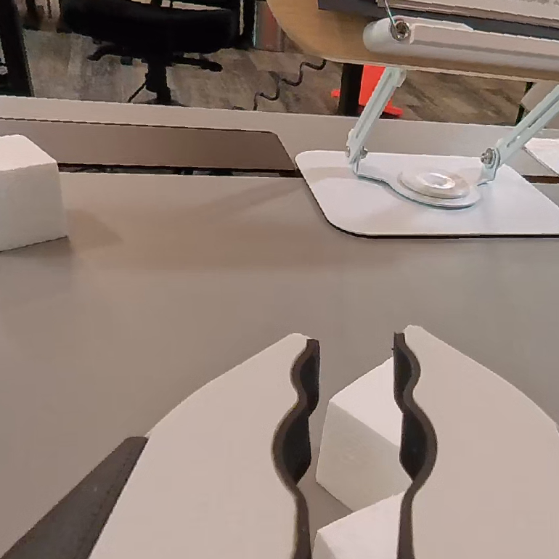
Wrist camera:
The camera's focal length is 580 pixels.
(1) camera to the spot at 437,154 distance pls
Solution: ~24 inches
(2) Estimate how far from the lens the spot at 512,193 is.
Solution: ~21 inches
(3) how much farther is the spot at 157,60 compared to the spot at 462,429
Solution: ~81 inches
